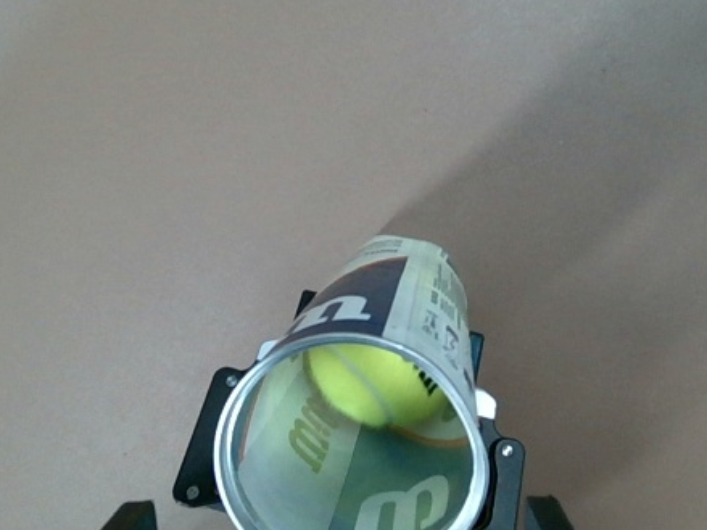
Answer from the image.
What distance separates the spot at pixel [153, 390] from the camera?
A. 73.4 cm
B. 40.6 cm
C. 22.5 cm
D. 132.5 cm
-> B
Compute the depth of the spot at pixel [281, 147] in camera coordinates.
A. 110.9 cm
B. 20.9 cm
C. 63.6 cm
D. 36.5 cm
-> D
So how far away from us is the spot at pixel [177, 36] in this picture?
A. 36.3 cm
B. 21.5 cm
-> A
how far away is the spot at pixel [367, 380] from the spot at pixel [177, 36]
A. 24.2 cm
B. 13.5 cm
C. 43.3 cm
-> A
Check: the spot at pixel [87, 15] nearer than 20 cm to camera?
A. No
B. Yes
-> A
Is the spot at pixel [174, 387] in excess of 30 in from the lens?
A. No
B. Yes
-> A
